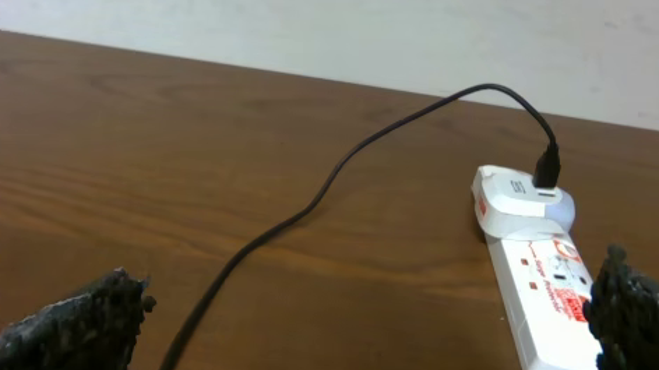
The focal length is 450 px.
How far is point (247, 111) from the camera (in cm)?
51.4
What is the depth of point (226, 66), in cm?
61.7
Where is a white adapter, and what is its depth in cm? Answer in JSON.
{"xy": [524, 212], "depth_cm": 33.2}
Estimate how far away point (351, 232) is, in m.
0.360
